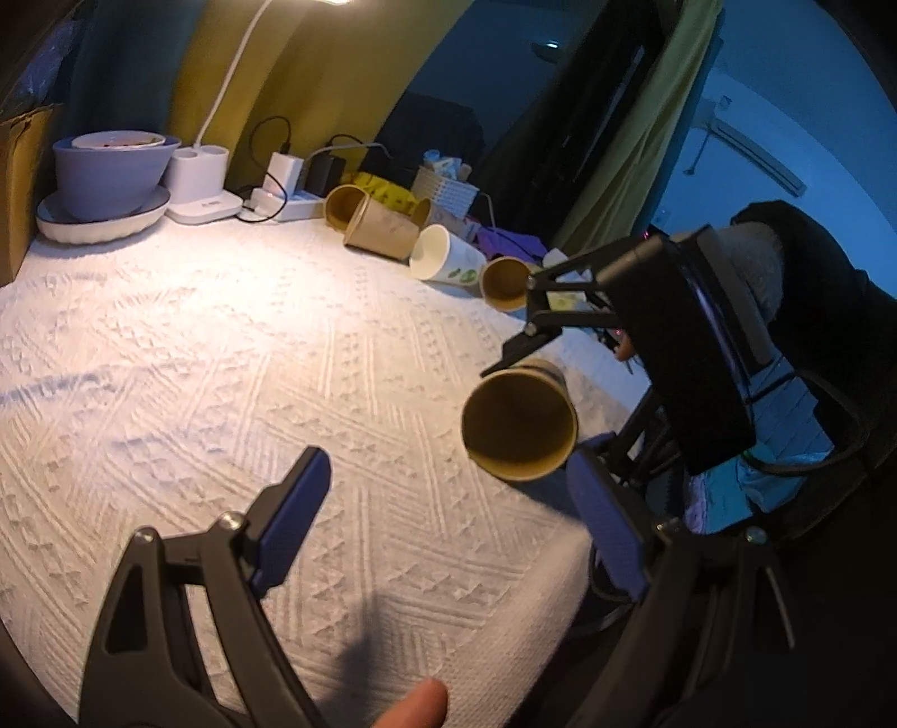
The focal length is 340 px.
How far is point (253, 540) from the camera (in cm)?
6.4
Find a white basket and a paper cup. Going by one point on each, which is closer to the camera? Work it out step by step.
White basket: pixel (453, 195), depth ≈ 59.6 cm
Paper cup: pixel (440, 256), depth ≈ 39.5 cm
Comparison: 39.5 < 59.6
Closer to the camera: paper cup
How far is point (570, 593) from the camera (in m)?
0.16
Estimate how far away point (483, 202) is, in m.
1.21
